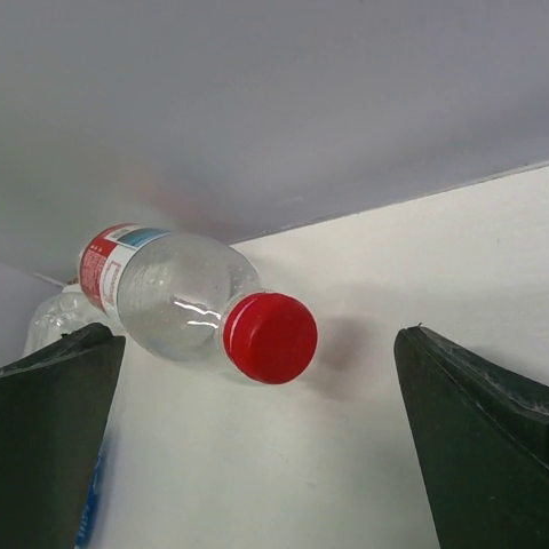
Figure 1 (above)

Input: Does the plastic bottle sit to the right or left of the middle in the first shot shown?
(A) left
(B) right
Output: (A) left
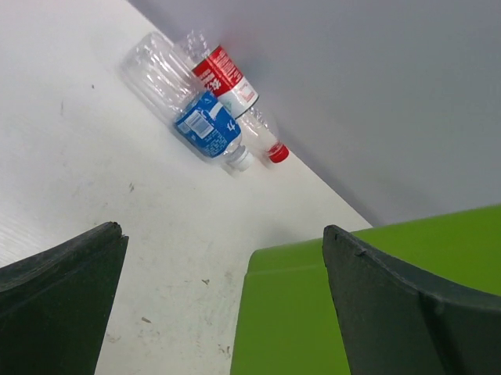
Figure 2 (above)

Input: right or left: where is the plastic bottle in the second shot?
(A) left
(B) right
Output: (A) left
